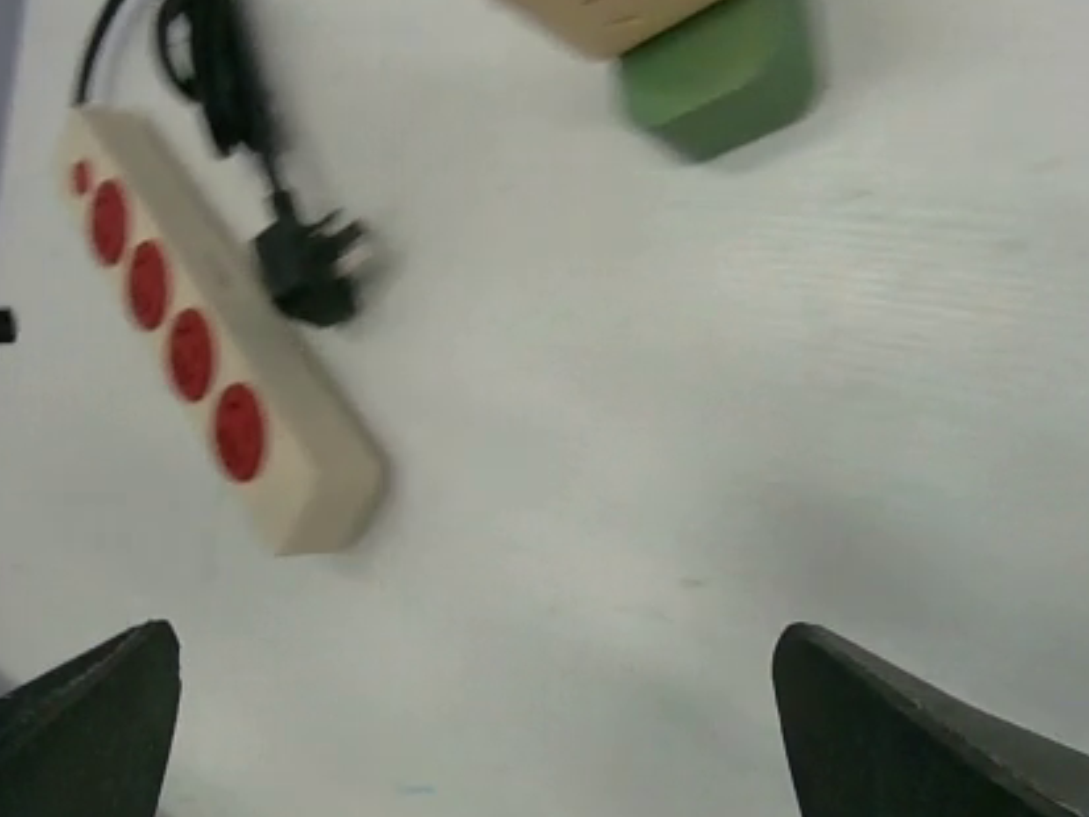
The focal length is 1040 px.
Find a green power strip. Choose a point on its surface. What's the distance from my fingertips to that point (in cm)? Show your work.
Where the fingertips would meet: at (475, 652), depth ≈ 14.9 cm
Green power strip: at (723, 77), depth ≈ 25.8 cm
Ahead = object depth - fingertip depth = 25.8 - 14.9 = 10.9 cm
Right of the fingertips ≈ 6.1 cm
Down from the fingertips ≈ -13.0 cm
Total distance = √(ahead² + right² + down²) = √(10.9² + 6.1² + (-13.0)²) = 18.0 cm
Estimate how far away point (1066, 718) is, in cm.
23.4
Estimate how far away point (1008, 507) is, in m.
0.24
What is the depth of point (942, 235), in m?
0.25
